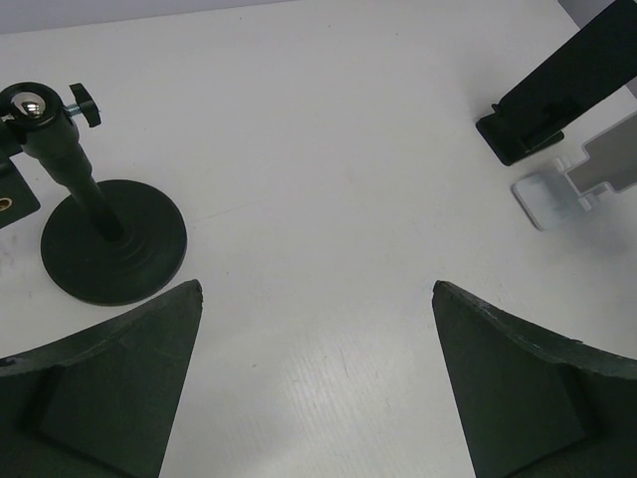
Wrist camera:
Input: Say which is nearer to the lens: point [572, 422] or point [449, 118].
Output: point [572, 422]
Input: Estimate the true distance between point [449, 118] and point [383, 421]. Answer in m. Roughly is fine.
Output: 0.36
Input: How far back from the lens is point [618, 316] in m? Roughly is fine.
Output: 0.43
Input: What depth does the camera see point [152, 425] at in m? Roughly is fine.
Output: 0.11
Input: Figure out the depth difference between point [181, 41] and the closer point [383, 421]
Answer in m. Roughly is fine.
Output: 0.10
